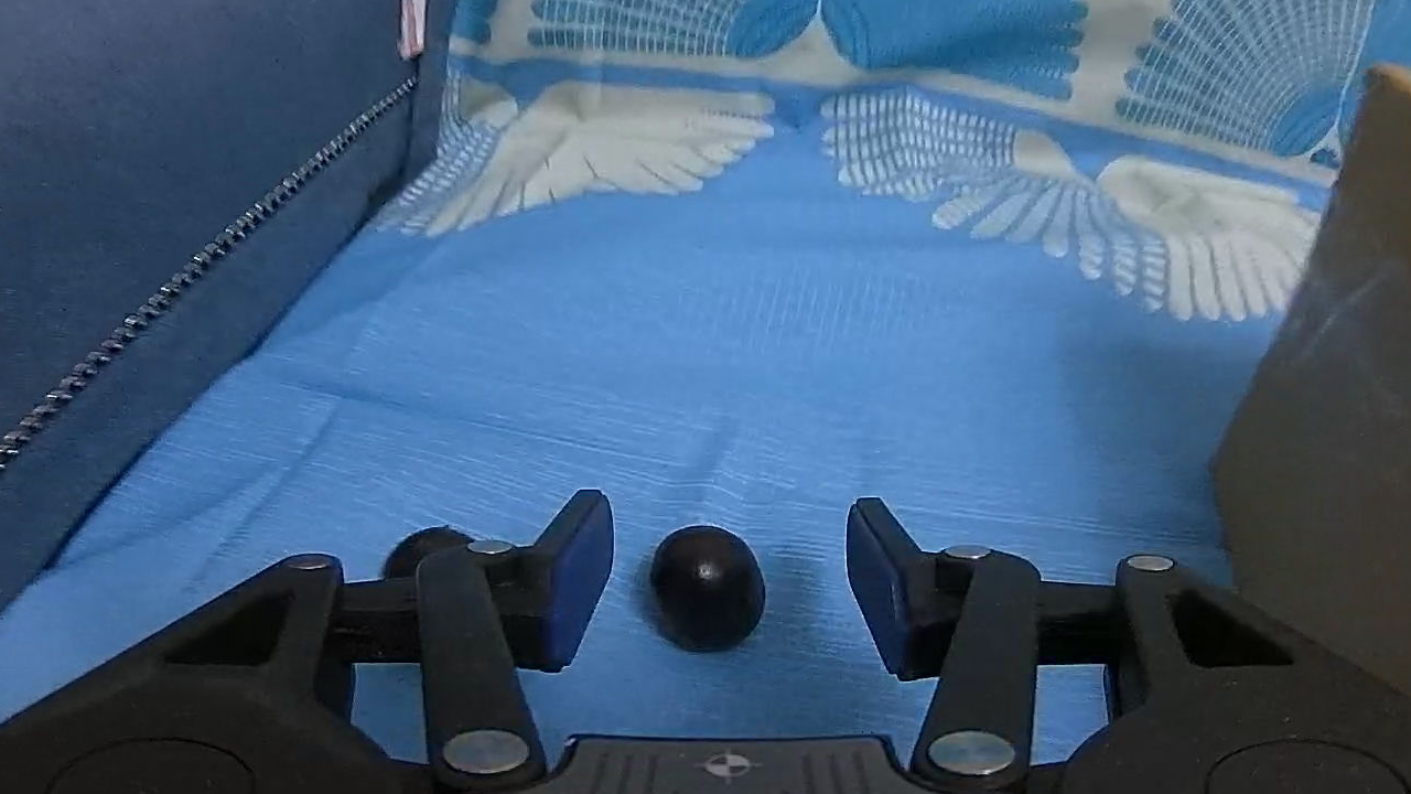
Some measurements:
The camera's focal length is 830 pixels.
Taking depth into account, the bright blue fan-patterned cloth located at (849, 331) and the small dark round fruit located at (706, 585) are one hundred nineteen millimetres apart.
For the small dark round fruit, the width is twenty-four millimetres.
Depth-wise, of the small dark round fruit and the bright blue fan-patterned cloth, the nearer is the small dark round fruit.
